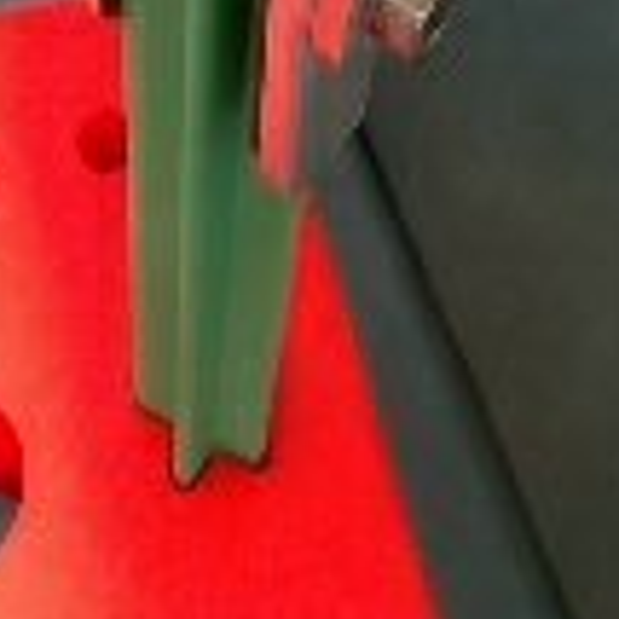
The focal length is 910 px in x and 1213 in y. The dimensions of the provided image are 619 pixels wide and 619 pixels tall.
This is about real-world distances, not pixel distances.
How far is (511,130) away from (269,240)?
147mm

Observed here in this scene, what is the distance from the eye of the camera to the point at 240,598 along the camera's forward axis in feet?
0.715

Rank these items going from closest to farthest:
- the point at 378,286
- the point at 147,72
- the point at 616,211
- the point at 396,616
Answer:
the point at 147,72, the point at 396,616, the point at 616,211, the point at 378,286

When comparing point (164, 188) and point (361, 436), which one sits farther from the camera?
point (361, 436)

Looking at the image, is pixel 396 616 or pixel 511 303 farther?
pixel 511 303

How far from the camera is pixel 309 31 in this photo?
0.124 metres

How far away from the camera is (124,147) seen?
276 millimetres

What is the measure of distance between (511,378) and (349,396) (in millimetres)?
72

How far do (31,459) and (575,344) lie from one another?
0.160 meters

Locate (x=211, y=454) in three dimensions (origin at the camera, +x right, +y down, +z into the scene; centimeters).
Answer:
(-2.5, 2.7, 22.4)

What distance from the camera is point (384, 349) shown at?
308 millimetres

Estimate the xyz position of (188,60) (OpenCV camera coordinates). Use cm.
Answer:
(-1.9, -3.0, 14.2)

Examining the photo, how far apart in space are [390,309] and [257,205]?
14.8 cm

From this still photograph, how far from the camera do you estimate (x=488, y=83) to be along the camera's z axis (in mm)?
306

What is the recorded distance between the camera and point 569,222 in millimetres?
286

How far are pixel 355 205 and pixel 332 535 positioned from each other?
123mm

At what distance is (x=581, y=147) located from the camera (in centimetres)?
28.6

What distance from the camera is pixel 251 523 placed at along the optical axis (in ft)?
0.739

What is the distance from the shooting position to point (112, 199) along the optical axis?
25.4cm

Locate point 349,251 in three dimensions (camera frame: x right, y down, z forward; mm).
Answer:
(13, -16, 321)

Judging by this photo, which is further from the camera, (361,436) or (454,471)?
(454,471)

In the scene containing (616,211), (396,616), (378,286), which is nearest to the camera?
(396,616)

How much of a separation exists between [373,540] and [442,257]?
0.103m
